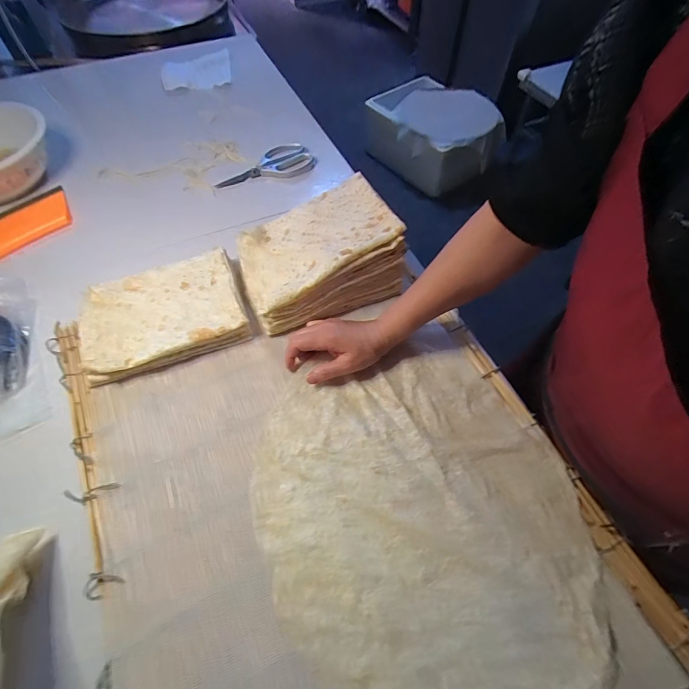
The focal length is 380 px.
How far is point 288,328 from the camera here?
56.4 cm

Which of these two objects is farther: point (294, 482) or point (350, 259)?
point (350, 259)

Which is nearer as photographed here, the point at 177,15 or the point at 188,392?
the point at 188,392

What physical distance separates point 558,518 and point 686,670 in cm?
15.8

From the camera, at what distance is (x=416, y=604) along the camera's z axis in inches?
15.26

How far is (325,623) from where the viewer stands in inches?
14.90

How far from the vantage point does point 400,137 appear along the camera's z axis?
90.63 inches

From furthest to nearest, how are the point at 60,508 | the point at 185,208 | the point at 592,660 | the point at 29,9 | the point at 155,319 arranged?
the point at 29,9
the point at 185,208
the point at 155,319
the point at 60,508
the point at 592,660

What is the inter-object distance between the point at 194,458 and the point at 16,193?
0.643 metres

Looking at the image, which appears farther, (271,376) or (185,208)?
(185,208)

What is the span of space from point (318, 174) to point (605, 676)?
2.848 feet

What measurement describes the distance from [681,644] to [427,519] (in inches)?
10.43

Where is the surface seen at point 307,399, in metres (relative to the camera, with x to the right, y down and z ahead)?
(-0.049, 0.073, 0.508)

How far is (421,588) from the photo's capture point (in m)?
0.395

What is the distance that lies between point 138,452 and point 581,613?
52.2 cm

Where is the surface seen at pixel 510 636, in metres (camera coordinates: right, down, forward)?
(0.164, 0.288, 0.375)

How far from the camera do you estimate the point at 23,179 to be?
2.272 ft

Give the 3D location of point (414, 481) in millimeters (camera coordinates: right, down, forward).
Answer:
(82, 162, 446)

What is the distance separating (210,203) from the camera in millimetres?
772

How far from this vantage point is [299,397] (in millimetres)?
509

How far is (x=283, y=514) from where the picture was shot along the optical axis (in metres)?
0.432

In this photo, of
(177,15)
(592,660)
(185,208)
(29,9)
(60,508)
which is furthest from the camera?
(177,15)

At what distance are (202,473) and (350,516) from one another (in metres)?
0.186
